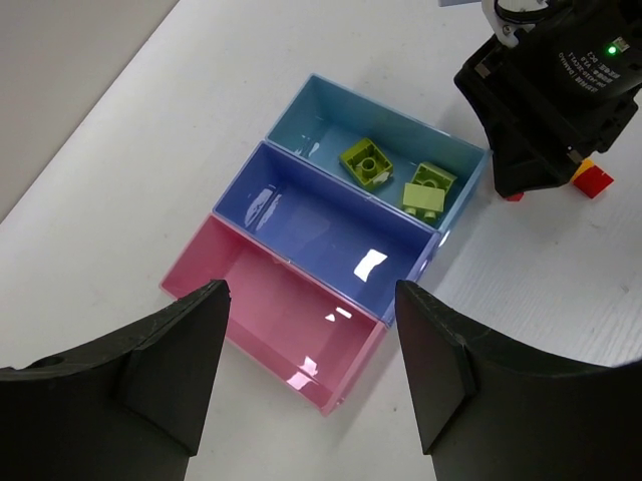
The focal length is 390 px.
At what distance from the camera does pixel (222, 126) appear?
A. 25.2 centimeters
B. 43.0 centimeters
B
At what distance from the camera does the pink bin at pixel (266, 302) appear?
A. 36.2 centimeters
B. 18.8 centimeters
A
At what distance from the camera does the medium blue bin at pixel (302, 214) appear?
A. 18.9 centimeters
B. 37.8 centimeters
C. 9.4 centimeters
B
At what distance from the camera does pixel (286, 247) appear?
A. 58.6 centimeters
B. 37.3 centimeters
B
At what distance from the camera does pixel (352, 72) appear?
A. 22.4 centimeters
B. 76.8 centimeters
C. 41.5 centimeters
C
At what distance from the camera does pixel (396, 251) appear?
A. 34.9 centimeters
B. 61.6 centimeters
A
